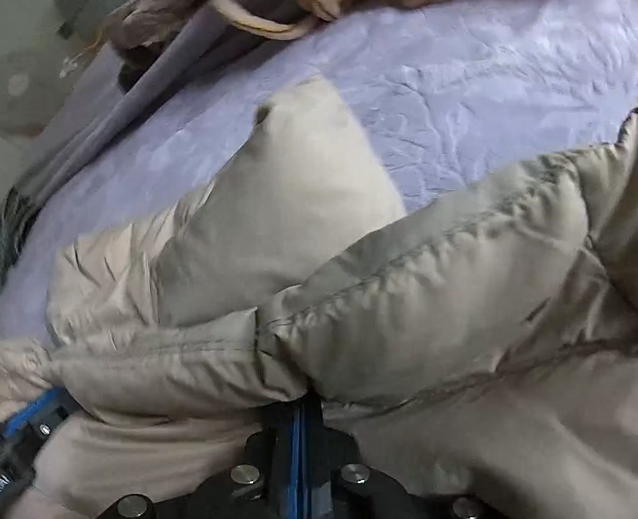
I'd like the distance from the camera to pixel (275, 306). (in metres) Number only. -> 0.104
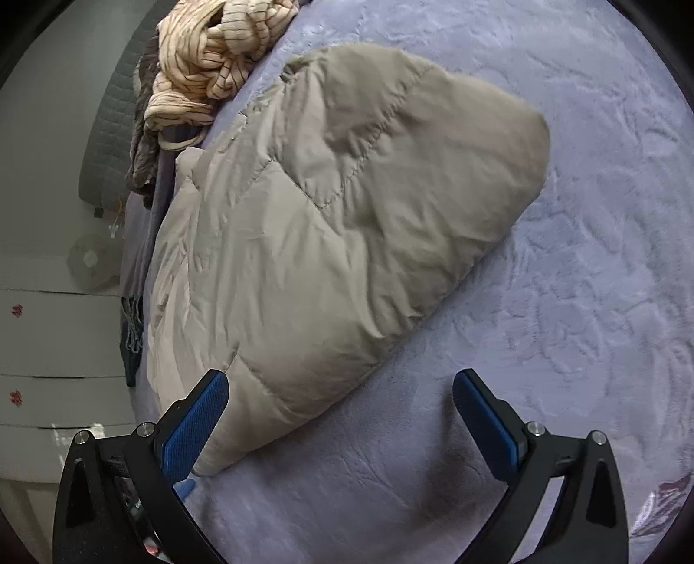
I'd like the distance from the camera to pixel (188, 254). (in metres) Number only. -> 0.192
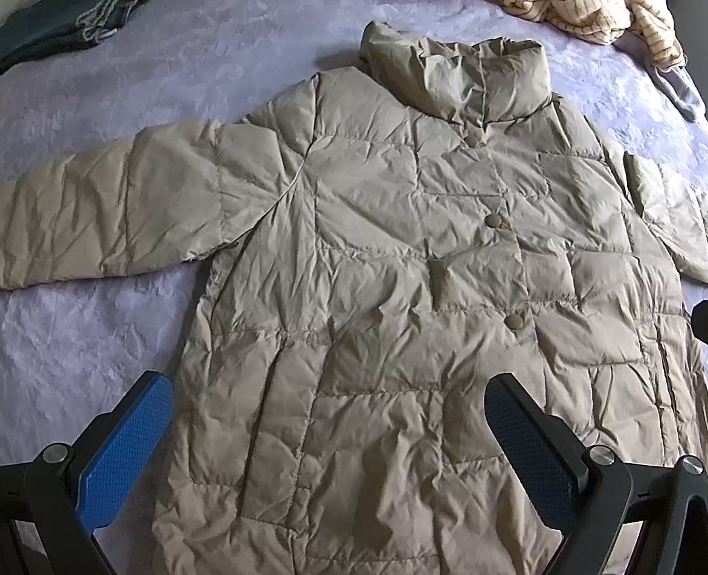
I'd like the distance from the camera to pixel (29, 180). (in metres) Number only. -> 0.305
